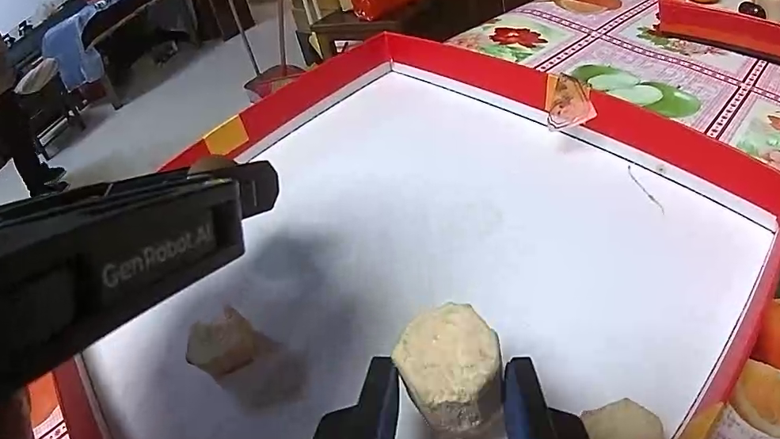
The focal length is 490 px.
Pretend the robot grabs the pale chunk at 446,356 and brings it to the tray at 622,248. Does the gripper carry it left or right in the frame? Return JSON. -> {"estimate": "right"}
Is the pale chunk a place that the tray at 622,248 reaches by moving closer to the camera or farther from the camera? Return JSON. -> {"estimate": "closer"}
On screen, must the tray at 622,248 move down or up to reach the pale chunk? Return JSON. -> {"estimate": "down"}
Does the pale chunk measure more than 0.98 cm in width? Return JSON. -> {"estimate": true}
